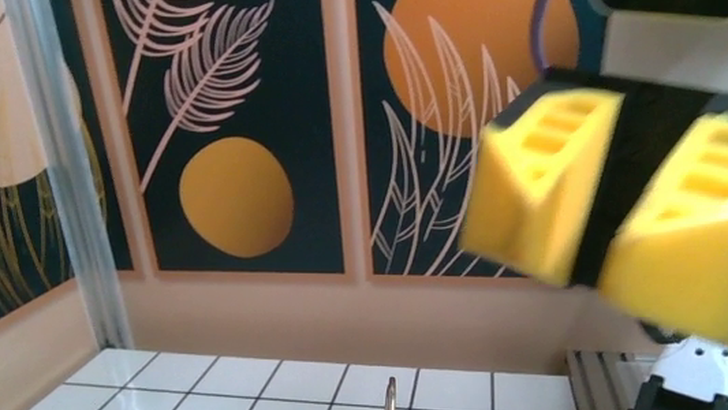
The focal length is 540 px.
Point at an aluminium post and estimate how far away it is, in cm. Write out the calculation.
Position in the image: (59, 156)
Edge pixels: (42, 140), (81, 130)
Size in the image = √((81 - 42)² + (140 - 130)²) = 40 px
Real size ≈ 5.6 cm
Distance = focal length · real size / size in the image = 540 · 5.6 / 40 = 75.6 cm
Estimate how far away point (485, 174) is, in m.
0.131
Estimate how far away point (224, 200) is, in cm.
79.5
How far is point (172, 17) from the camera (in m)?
0.712
